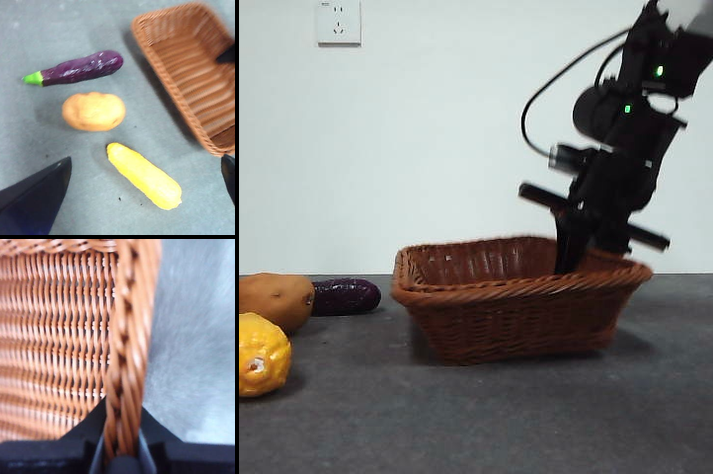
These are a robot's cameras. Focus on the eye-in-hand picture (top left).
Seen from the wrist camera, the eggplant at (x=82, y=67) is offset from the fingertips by 4.3 inches to the left.
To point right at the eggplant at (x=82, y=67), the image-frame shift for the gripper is up.
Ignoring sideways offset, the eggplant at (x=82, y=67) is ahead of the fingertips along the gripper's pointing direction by 10.6 inches.
